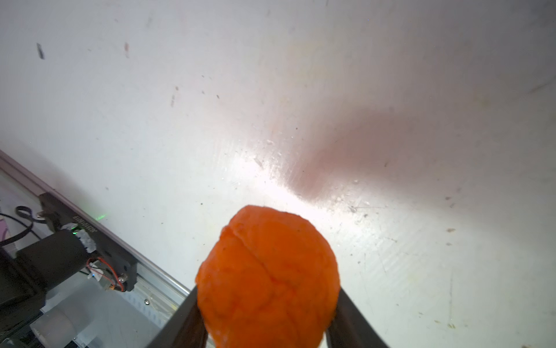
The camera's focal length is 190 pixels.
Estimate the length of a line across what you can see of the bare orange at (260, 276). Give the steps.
True size ~ 5.6 cm
Opposite edges: (196, 276), (339, 276)
Size in pixels = 339 - 196 = 143 px
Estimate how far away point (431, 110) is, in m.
0.105
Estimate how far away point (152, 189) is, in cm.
21.4
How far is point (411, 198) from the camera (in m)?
0.123
